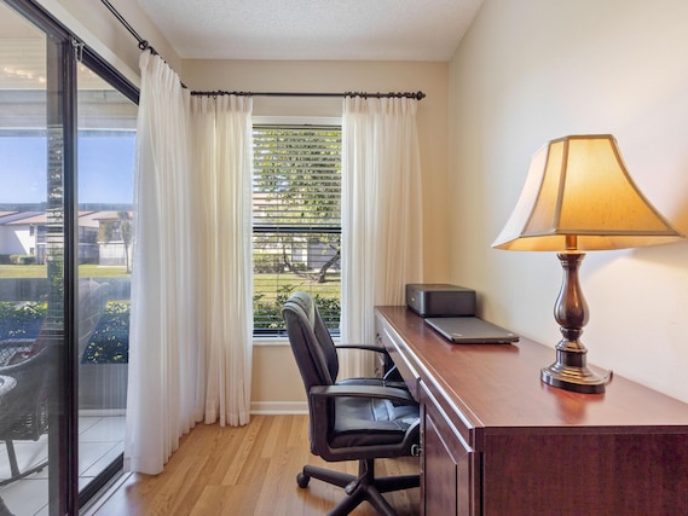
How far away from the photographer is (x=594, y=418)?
28.8 inches

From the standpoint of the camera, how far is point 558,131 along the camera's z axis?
1.30 meters

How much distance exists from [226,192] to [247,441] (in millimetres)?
1647

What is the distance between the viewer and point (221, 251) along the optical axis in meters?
2.35

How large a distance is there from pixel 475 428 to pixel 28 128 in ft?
5.78

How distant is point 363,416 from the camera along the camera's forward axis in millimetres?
1511

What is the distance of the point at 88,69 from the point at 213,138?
827mm

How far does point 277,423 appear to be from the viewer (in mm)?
2388

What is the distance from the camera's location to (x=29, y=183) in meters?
1.27

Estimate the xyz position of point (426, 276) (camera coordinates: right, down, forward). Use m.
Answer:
(0.60, 0.13, 2.52)

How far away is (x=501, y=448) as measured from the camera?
70 centimetres

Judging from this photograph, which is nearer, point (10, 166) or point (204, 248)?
point (10, 166)

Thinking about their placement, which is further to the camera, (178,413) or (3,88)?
(178,413)

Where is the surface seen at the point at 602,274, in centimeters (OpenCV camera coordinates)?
(81, 5, 108)

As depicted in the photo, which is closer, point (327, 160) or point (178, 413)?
point (178, 413)

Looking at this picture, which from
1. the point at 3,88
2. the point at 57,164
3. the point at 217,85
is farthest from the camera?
the point at 217,85

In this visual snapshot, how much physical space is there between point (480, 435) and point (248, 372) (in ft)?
6.45

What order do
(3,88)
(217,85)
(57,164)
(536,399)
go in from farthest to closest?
(217,85), (57,164), (3,88), (536,399)

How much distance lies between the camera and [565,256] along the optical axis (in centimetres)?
91

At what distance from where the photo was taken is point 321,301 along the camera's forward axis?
2.59 meters

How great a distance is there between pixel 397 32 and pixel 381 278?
5.25ft

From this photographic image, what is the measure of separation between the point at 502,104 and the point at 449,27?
0.81 metres

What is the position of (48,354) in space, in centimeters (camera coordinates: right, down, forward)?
(-120, 39, 137)
